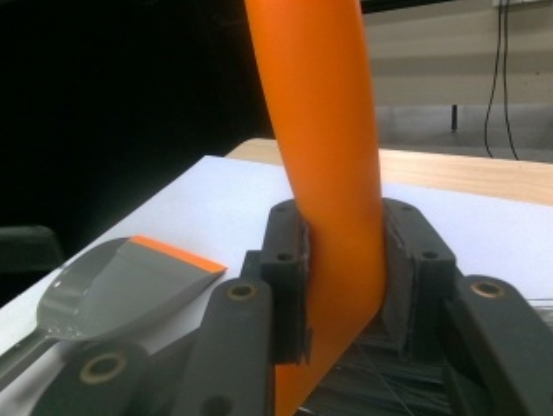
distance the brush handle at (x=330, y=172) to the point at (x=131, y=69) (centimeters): 129.1
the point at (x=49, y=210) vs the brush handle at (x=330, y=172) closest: brush handle at (x=330, y=172)
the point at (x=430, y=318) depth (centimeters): 7.4
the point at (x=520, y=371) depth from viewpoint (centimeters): 4.7
